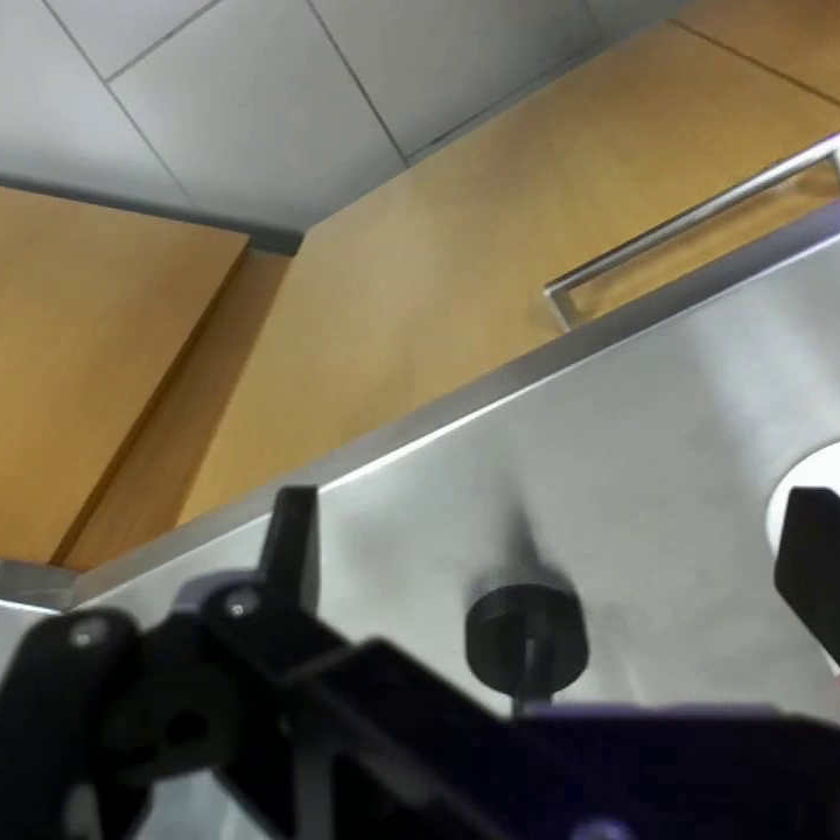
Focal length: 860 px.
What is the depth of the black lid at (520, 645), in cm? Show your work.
Physical span ~ 6.8 cm
Opposite edges: (465, 652), (587, 637)
Apparent span = sqrt((587 - 465)**2 + (652 - 637)**2) = 123 px
Distance from the camera = focal length * physical span / apparent span = 860 * 6.8 / 123 = 47.5 cm
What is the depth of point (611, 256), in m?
0.505
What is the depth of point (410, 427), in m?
0.441
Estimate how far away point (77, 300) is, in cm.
92.4
